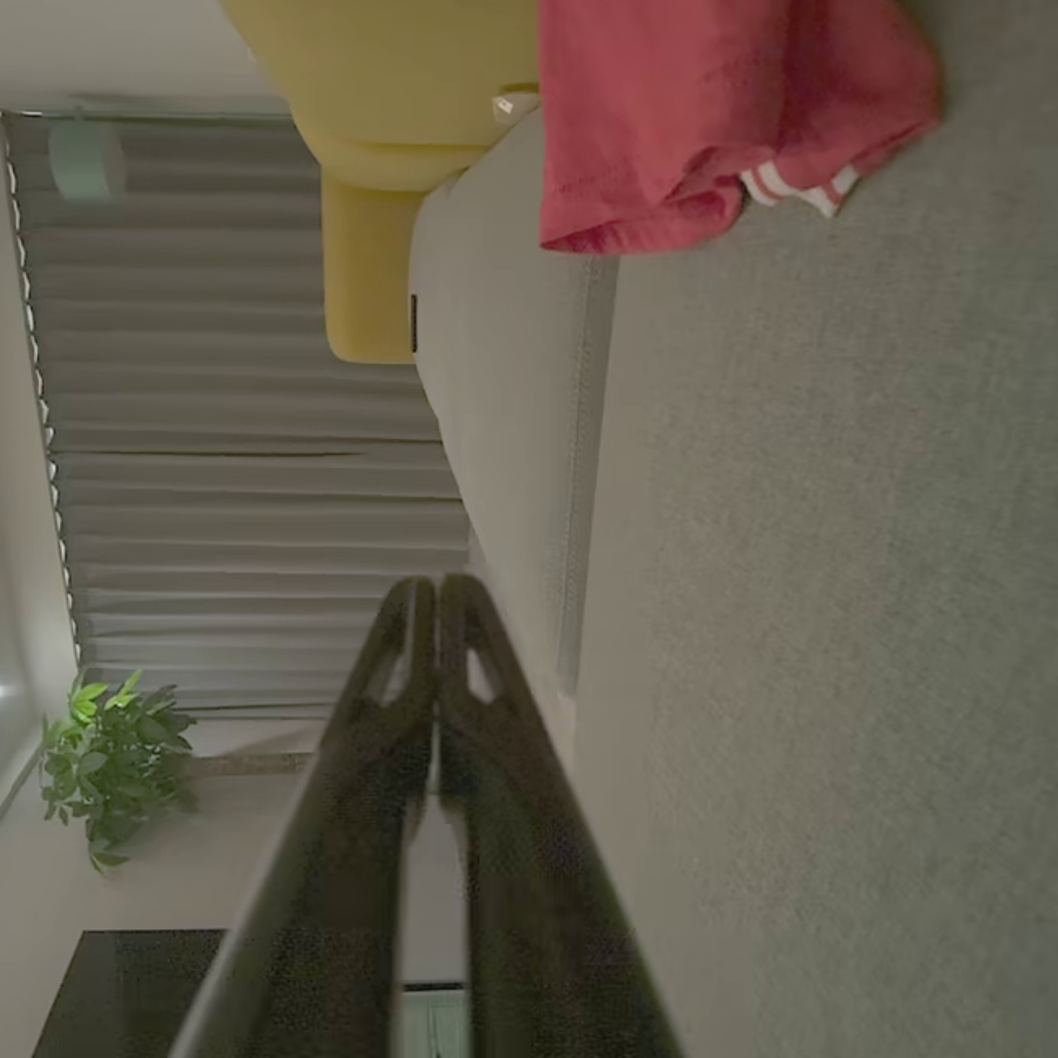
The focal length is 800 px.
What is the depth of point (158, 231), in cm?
359.0
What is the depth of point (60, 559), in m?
4.048
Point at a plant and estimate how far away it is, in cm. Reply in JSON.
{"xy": [112, 759], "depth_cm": 346.8}
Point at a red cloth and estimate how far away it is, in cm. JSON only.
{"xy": [733, 47], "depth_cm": 16.7}
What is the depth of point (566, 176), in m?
0.278
